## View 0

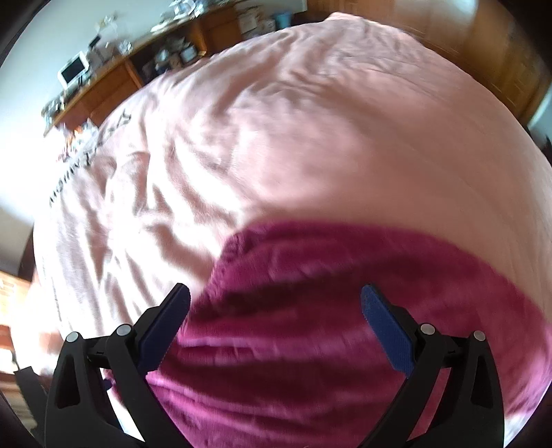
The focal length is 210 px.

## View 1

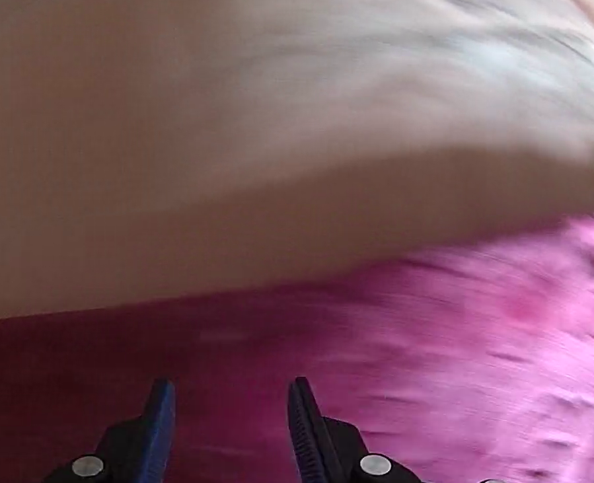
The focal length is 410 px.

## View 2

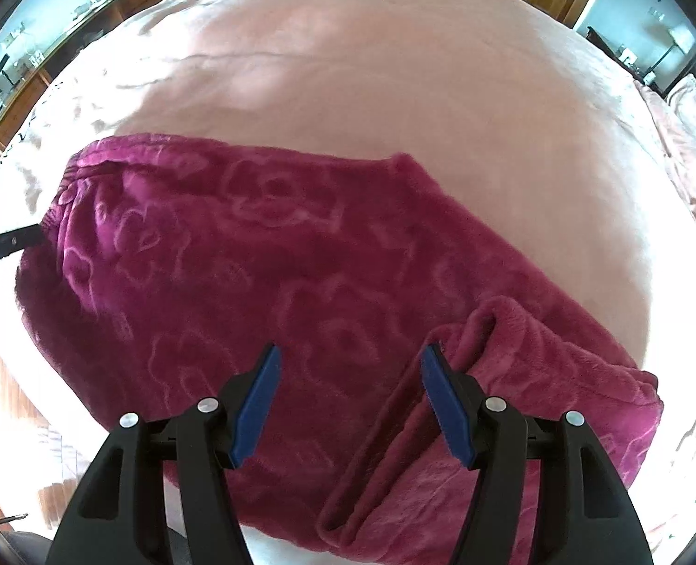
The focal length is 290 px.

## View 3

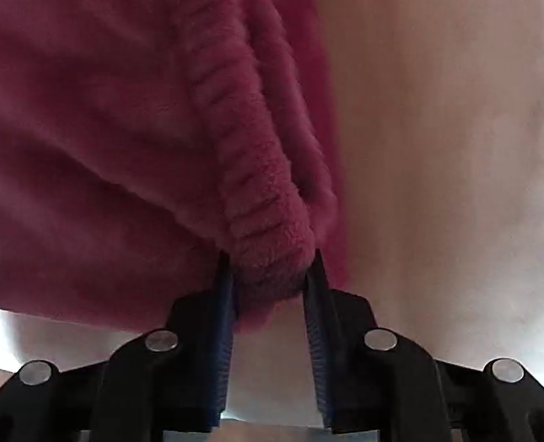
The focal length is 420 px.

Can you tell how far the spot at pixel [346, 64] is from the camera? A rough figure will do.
19cm.

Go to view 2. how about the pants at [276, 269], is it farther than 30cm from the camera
No.

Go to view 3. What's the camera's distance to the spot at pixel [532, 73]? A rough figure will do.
16cm.

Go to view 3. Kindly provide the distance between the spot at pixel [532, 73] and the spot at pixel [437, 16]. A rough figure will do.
5cm.

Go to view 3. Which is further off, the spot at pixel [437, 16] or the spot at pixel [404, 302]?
The spot at pixel [404, 302].

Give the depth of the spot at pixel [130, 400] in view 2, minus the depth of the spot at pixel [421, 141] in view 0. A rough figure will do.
-10cm.

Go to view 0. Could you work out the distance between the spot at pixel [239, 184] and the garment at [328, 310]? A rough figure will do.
21cm.

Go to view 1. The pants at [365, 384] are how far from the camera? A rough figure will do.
19cm.

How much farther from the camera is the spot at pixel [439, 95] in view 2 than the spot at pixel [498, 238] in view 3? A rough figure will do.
10cm.

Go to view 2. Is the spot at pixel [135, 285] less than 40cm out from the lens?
Yes.

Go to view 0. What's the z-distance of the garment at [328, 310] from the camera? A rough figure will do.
19cm.

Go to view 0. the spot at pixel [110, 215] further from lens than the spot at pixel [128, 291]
Yes.

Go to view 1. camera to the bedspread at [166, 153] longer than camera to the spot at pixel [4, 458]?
Yes.

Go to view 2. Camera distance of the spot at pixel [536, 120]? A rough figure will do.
30cm.

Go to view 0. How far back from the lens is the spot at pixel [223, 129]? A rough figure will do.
33cm.

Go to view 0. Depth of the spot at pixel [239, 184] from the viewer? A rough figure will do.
31cm.

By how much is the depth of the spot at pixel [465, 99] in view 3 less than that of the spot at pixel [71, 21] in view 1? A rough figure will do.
13cm.

